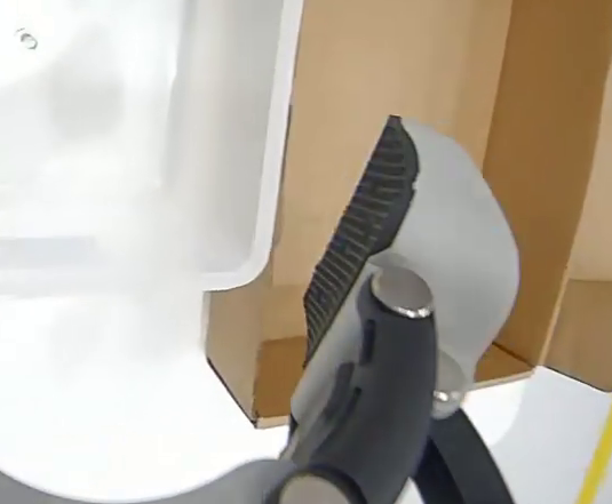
From where this photo was taken, how far away is pixel column 284, row 327? A rough figure will do.
Answer:
16 inches
How far does pixel column 492, row 368 lie from the point of view of this shot? A rough figure will do.
Answer:
17 inches
Pixel column 473, row 397 vs pixel column 143, row 116, which is nearer the lens?
Answer:
pixel column 143, row 116
Where along the depth axis is pixel column 262, row 437, counting from the camera? A rough figure will do.
Answer:
17 inches
how far away is pixel column 223, row 258 from the camera in this shot
A rough figure will do.
Answer:
10 inches
How far off is pixel column 118, row 180 from whoever took this picture? A rough figure will do.
Answer:
12 inches
